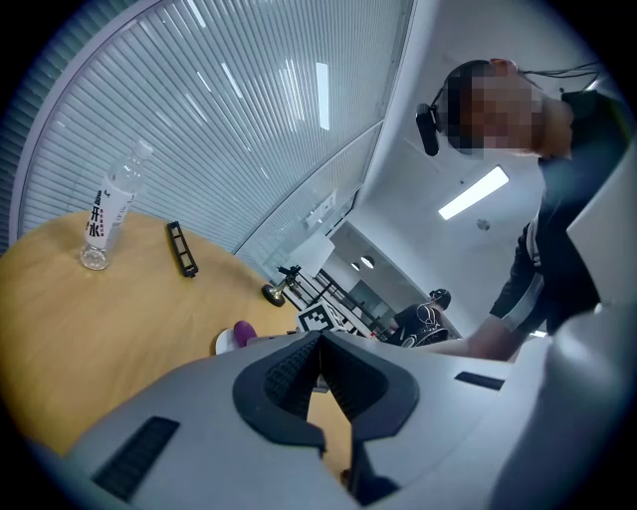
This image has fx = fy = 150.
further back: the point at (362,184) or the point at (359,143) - the point at (362,184)
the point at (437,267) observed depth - 2.97 m
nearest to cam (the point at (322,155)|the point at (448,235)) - the point at (322,155)
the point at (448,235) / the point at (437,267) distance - 1.00 m
